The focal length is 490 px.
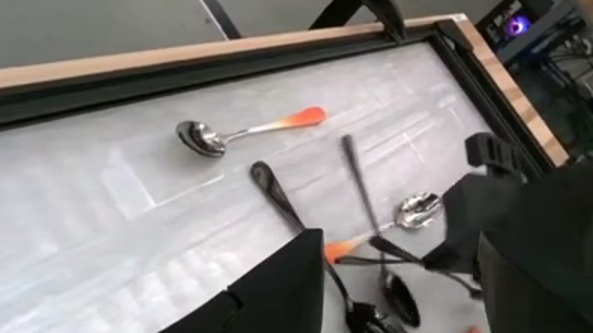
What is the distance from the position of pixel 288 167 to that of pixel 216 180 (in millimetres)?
72

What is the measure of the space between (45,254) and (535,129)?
0.715 meters

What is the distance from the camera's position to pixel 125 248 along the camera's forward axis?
12.79 inches

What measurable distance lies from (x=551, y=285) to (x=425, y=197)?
0.441 m

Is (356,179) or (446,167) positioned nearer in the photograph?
(356,179)

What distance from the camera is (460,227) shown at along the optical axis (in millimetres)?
319

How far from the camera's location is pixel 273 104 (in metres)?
0.460

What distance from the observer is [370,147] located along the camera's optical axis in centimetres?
50.2

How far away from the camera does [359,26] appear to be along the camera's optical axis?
596mm

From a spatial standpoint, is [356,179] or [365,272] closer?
[365,272]

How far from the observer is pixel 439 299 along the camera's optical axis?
44.5 centimetres

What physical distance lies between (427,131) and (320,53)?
0.162 meters

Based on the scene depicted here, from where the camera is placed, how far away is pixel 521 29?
7.276 feet

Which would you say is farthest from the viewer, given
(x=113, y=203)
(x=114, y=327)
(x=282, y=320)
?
(x=113, y=203)

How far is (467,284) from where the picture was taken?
1.553ft

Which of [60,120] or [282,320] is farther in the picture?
[60,120]

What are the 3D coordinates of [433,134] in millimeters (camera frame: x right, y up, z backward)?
(168, 40, -581)

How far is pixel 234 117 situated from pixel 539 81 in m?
2.686

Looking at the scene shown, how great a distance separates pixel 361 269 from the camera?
41.3 centimetres

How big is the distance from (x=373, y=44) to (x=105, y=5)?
1.204 metres

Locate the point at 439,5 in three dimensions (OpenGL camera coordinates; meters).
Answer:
(0.854, 0.966, -2.822)

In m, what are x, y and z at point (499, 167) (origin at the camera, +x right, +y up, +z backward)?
(0.159, -0.001, -0.366)

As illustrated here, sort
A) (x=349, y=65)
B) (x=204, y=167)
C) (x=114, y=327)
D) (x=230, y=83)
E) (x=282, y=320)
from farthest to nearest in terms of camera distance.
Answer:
1. (x=349, y=65)
2. (x=230, y=83)
3. (x=204, y=167)
4. (x=114, y=327)
5. (x=282, y=320)
